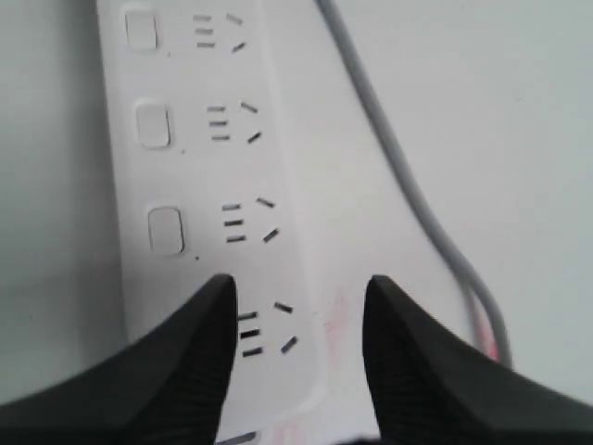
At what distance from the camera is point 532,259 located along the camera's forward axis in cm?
27.1

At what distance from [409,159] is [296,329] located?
0.125m

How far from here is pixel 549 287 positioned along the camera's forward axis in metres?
0.269

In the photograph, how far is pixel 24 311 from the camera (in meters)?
0.175

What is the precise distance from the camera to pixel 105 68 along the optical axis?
0.180 m

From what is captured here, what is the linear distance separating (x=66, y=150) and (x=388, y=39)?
0.190 m

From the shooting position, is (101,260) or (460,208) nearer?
(101,260)

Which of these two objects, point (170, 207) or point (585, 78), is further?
point (585, 78)

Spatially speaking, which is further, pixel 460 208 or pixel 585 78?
pixel 585 78

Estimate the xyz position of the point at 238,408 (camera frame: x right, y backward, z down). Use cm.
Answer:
(-2.0, -16.5, 7.4)

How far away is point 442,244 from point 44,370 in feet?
0.640

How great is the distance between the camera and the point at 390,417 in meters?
0.095

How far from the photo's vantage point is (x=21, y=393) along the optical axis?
0.549 ft

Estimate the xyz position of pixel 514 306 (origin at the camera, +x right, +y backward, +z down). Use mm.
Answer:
(122, -257, 58)

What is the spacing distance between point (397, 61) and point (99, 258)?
19.8 cm

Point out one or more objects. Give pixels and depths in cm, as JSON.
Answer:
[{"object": "power strip", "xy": [214, 167], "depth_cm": 18.5}]

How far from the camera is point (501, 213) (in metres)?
0.272

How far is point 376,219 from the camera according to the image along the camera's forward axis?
242 mm
